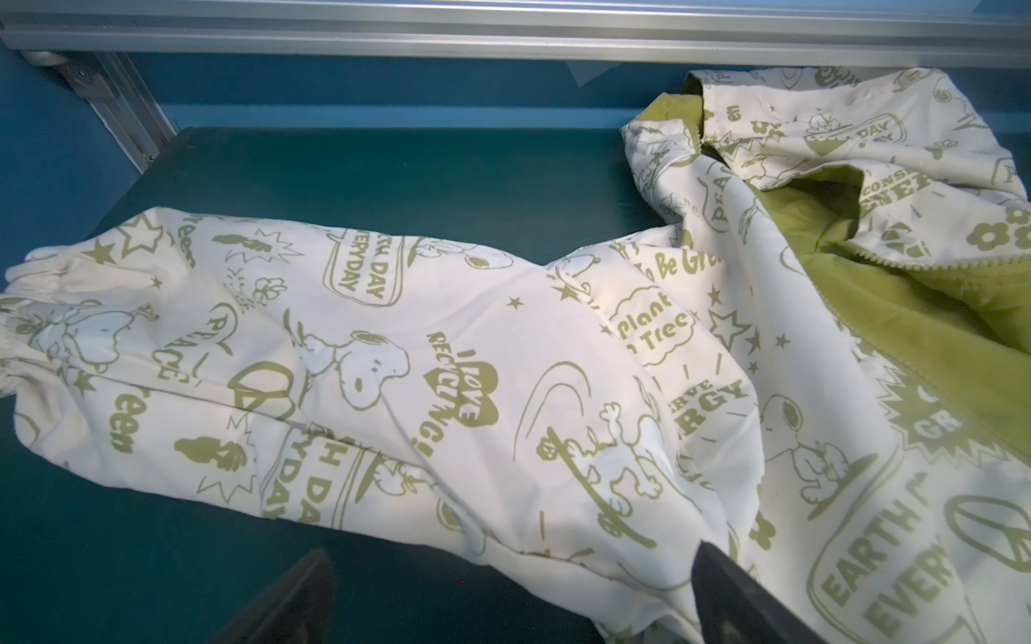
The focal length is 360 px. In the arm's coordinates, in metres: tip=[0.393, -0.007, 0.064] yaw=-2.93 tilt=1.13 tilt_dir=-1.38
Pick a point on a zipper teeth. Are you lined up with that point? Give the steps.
Zipper teeth: pixel (854, 247)
Where the gripper would land if lowered vertically: (498, 595)
Gap right in the image ≈ 0.230 m
Gap up in the image ≈ 0.178 m
Image right, in the arm's axes = (cos(yaw), sin(yaw)) = (cos(-2.93), sin(-2.93)) = (-0.978, -0.210)
Image up, in the arm's axes = (-sin(yaw), cos(yaw)) = (0.210, -0.978)
Move = gap right × image right + gap up × image up = 0.230 × (-0.978, -0.210) + 0.178 × (0.210, -0.978) = (-0.188, -0.222) m
Target = tip + move = (0.393, -0.007) + (-0.188, -0.222) = (0.205, -0.229) m
Distance to move = √((-0.188)² + (-0.222)²) = 0.291 m
Lined up (within 0.02 m)? 0.291 ≥ 0.02, so no
